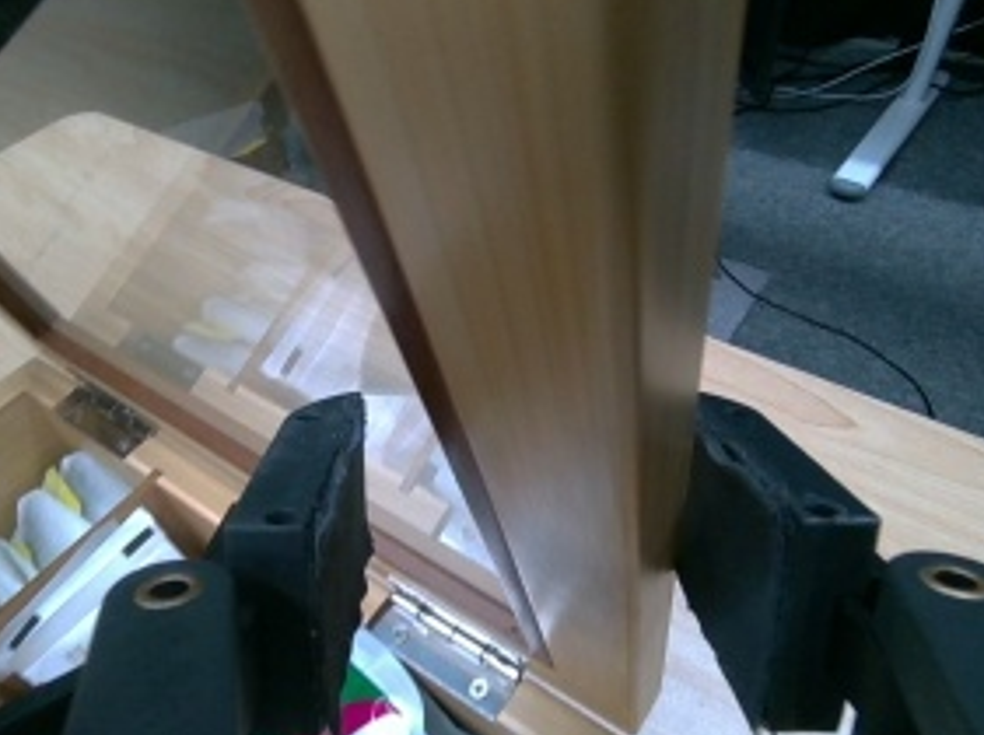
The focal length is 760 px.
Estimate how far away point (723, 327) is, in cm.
126.9
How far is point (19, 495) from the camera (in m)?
0.265
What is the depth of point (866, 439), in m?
0.299
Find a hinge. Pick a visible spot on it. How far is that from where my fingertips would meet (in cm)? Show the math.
Where the fingertips would meet: pixel (514, 440), depth ≈ 11.2 cm
Hinge: pixel (435, 645), depth ≈ 18.3 cm
Forward = object depth - fingertip depth = 18.3 - 11.2 = 7.1 cm
Right of the fingertips ≈ -1.3 cm
Down from the fingertips ≈ 5.4 cm
Total distance = √(forward² + right² + down²) = √(7.1² + (-1.3)² + 5.4²) = 9.0 cm
